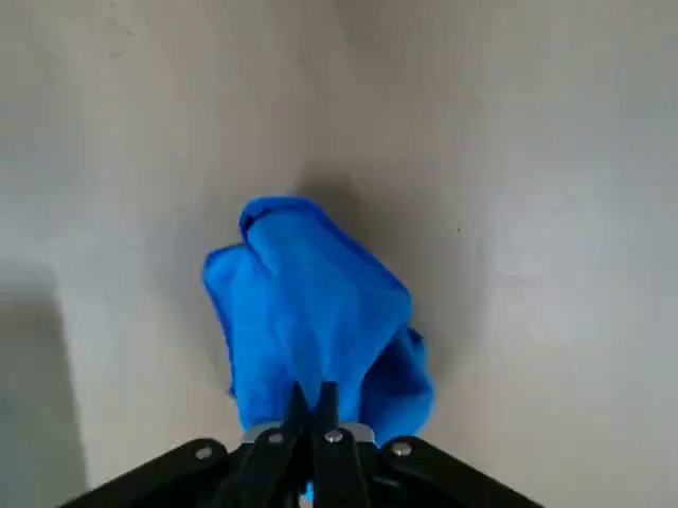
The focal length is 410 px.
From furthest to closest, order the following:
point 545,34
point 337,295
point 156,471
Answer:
point 545,34, point 337,295, point 156,471

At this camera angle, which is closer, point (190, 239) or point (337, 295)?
point (337, 295)

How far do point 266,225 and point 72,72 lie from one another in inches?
7.03

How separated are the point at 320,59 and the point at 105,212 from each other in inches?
6.83

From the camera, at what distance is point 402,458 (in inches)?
3.90

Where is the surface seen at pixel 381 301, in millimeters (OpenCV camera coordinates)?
(18, 19, 176)

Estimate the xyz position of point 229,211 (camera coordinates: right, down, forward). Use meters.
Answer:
(-0.074, -0.030, 0.275)

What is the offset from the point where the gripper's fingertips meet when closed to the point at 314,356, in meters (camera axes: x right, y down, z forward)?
(-0.001, -0.016, 0.001)

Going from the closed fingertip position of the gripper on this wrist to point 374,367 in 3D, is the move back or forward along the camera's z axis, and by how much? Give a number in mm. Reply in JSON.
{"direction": "forward", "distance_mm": 61}

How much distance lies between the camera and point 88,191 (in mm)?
269

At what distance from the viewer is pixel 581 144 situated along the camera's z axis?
27.6cm

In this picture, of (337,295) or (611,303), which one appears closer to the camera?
(337,295)

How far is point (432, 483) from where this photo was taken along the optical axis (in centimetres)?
8.9

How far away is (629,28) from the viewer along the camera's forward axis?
264mm

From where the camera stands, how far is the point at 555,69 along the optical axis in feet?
0.88

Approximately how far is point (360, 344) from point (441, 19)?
216mm

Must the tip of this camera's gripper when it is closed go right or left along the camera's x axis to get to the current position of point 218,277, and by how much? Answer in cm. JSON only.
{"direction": "left", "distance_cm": 5.2}

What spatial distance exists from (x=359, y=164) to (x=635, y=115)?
0.19m

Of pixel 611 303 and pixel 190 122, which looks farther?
pixel 611 303

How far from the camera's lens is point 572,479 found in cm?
32.4

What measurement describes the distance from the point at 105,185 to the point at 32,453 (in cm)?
20.8

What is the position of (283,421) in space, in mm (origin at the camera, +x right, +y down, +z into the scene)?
(-17, 49, 120)

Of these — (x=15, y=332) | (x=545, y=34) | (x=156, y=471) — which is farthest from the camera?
(x=15, y=332)

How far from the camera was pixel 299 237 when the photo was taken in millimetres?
189

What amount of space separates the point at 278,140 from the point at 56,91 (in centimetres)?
14.2

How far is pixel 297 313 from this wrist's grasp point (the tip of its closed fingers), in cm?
3.4

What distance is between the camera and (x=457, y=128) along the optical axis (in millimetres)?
271
